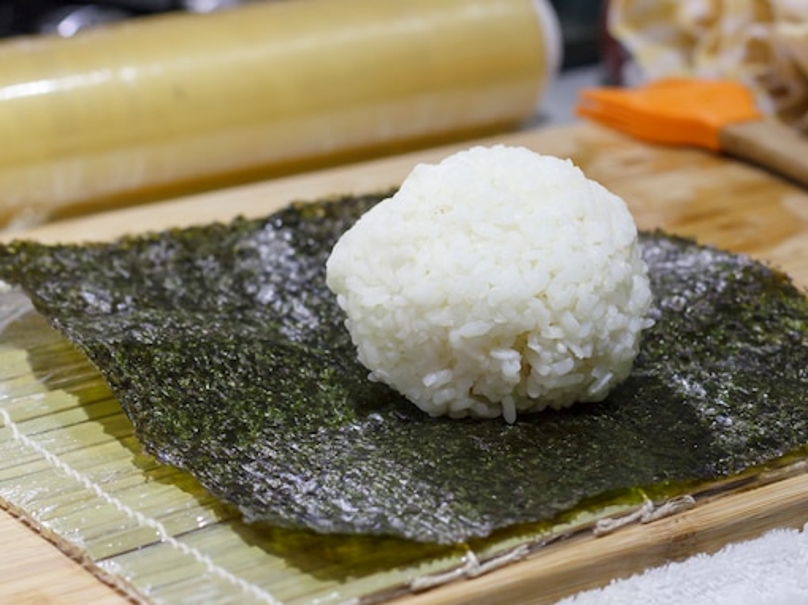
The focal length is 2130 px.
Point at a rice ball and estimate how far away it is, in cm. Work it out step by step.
Location: (495, 285)
Opposite edges: (327, 282), (650, 292)
Apparent size = √((650 - 327)² + (292 - 282)²) = 323 px
Real size ≈ 8.9 cm
Depth = focal length · real size / apparent size = 2130 · 8.9 / 323 = 58.7 cm
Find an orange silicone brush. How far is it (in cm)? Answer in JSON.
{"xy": [788, 157], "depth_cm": 78.7}
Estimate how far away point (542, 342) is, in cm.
58.3
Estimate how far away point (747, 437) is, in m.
0.586
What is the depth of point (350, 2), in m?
0.859
